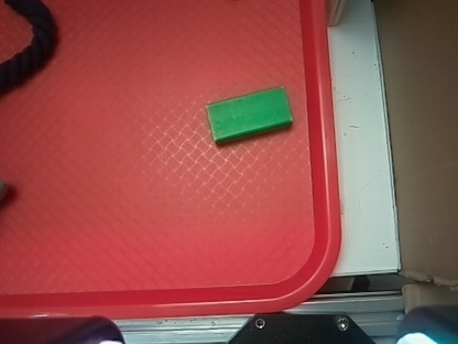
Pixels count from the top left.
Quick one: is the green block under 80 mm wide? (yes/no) Yes.
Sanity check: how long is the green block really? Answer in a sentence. At full length, the green block measures close to 64 mm.
